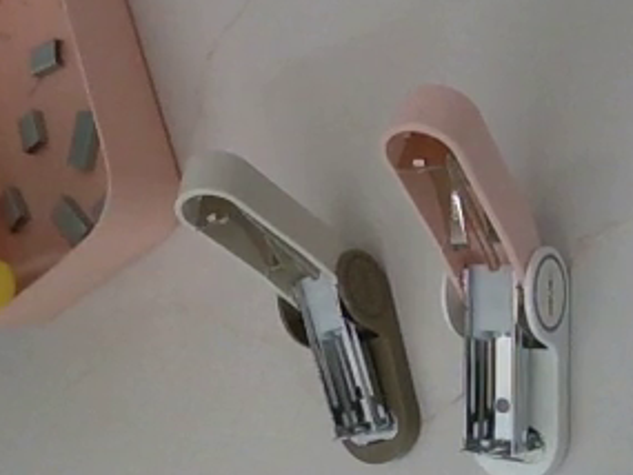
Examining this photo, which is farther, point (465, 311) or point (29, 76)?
point (29, 76)

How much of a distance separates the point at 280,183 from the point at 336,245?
2.05 inches

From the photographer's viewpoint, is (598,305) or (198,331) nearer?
(598,305)

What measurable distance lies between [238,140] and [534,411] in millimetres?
151

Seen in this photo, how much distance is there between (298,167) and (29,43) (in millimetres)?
182

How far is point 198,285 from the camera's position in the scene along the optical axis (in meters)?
0.339

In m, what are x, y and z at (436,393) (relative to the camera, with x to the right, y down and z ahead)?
(0.037, 0.049, 0.273)

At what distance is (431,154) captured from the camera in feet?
0.692

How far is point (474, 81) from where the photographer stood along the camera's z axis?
27.4 centimetres

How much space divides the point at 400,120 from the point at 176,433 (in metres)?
0.183

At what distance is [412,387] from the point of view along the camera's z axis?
0.276m

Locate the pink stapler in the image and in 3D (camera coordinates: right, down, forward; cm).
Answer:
(483, 287), at (4.5, 1.4, 24.2)

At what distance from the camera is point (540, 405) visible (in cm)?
24.3

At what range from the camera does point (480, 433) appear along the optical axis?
241 millimetres

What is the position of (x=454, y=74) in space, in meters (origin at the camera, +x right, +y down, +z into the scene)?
(0.043, -0.051, 0.278)

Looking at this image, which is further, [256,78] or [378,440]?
[256,78]

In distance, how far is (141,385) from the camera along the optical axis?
35.4cm

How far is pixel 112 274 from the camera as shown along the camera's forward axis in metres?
0.368
